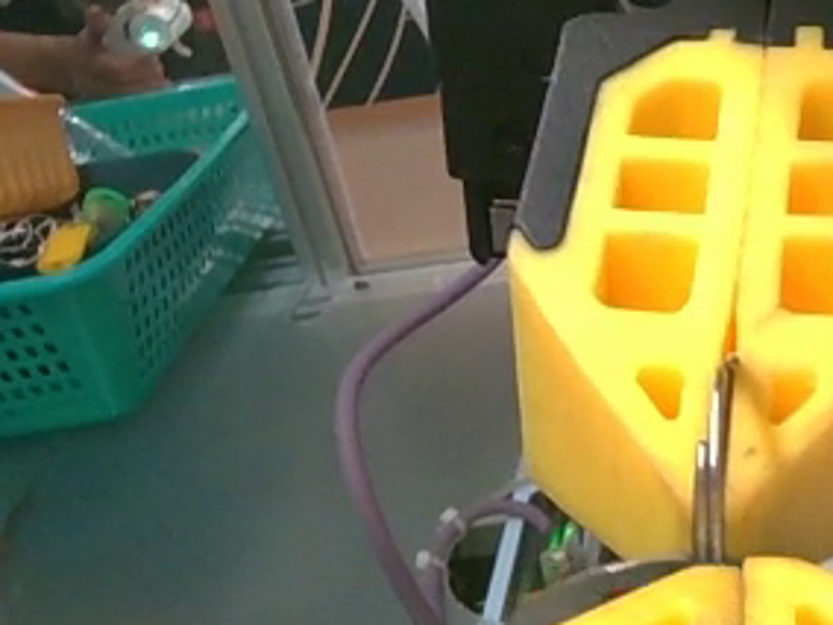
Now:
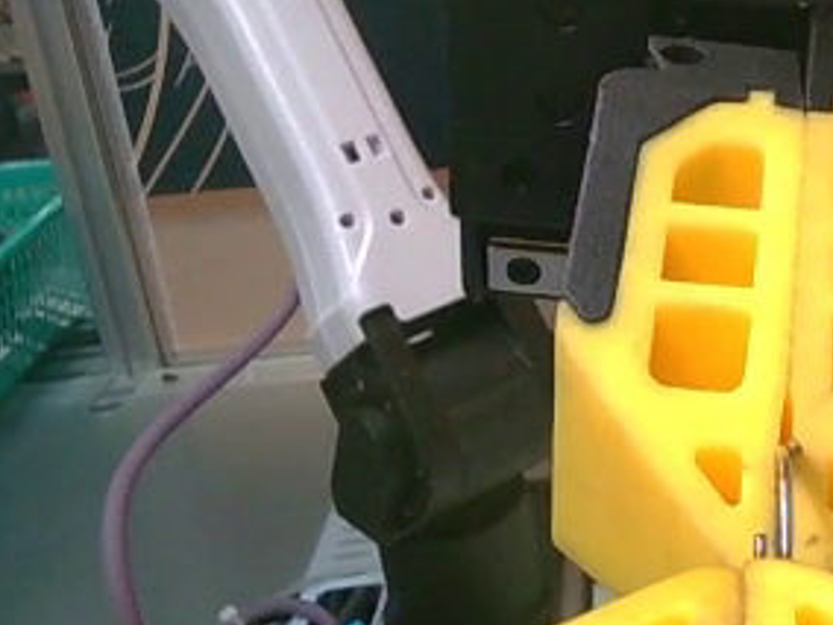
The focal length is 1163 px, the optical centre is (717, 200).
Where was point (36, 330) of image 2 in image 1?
[234, 243]
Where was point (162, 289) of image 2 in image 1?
[348, 199]
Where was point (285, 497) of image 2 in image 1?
[498, 401]
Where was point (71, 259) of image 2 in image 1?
[260, 174]
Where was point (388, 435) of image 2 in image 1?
moved
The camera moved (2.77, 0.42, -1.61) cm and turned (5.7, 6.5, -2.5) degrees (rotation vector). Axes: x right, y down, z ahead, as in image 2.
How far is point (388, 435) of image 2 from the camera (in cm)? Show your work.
Match in image 1: it moved, so can't triangulate
Estimated depth ≈ 40.6 cm
